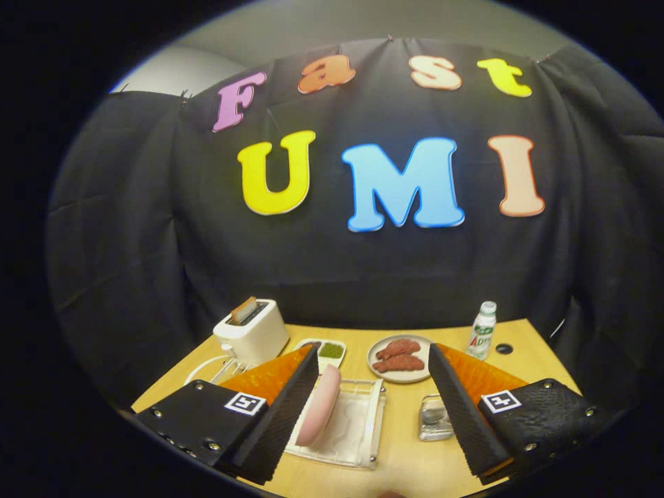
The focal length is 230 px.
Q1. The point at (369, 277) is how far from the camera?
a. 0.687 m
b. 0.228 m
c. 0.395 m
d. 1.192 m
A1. a

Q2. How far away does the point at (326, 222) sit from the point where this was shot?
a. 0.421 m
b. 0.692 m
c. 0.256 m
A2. b

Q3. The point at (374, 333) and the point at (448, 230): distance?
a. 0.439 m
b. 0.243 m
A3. a

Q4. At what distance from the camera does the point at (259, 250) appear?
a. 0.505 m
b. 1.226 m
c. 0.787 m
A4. c

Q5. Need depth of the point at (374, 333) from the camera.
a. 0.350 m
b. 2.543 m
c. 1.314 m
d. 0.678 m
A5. d

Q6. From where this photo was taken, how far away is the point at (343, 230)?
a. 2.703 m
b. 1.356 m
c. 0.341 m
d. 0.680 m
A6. d

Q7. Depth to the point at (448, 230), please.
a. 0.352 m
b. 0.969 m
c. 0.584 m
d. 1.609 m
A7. c

